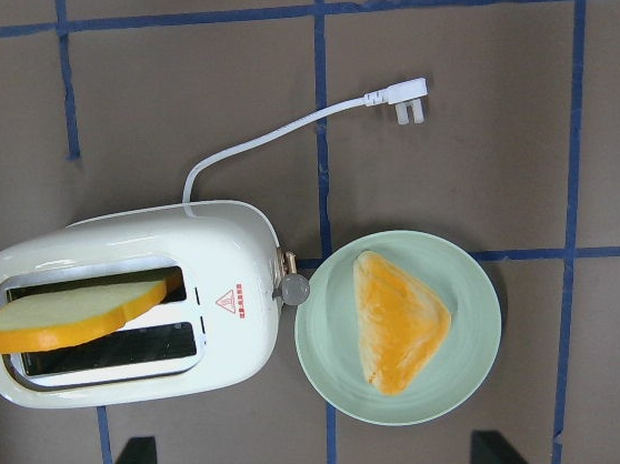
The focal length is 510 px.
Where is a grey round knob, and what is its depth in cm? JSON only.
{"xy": [293, 285], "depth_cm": 38.2}
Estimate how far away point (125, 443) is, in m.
0.56
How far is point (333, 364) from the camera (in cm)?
52.6
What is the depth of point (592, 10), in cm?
46.2
